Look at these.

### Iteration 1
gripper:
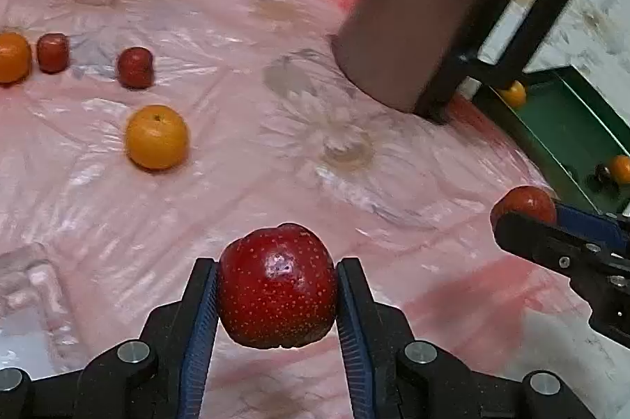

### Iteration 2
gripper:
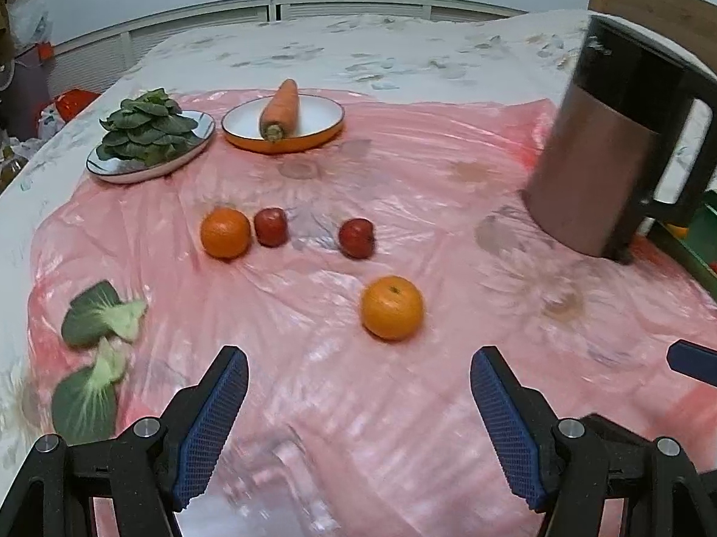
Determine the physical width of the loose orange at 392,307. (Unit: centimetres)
4.4 centimeters wide.

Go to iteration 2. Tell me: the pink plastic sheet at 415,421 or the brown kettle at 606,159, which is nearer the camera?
It's the pink plastic sheet.

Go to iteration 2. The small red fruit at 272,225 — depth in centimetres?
Its depth is about 31.2 centimeters.

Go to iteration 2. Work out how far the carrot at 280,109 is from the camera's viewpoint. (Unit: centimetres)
Around 43.7 centimeters.

